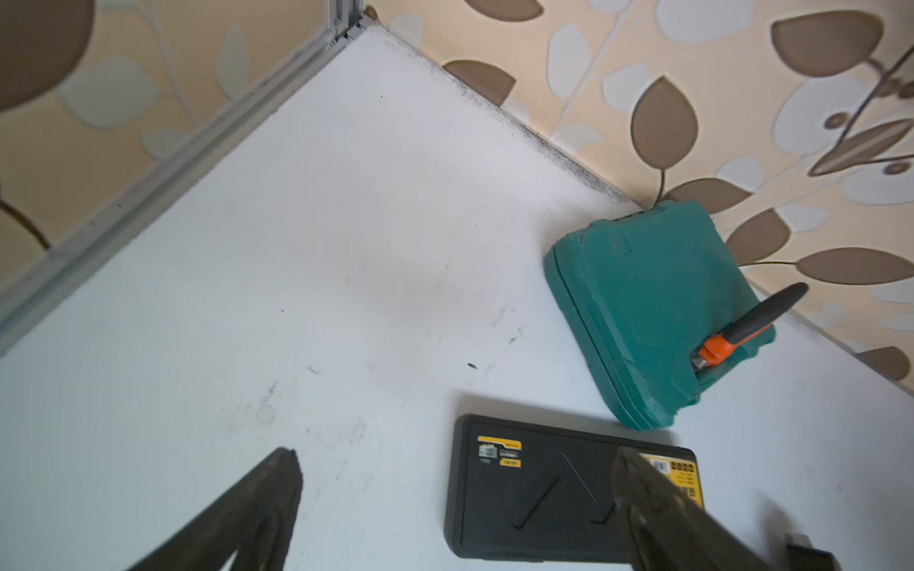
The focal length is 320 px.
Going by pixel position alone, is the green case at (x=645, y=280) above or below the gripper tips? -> Above
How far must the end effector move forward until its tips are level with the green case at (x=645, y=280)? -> 23.1 centimetres
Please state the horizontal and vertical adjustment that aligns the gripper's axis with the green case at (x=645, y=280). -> Right: 19.4 centimetres / down: 5.6 centimetres
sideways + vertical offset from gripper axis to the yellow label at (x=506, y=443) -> Right: 4.0 centimetres / down: 13.3 centimetres
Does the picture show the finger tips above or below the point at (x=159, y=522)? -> Above
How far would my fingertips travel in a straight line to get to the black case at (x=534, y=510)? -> 19.7 centimetres
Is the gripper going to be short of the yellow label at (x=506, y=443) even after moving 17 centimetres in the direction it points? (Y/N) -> N
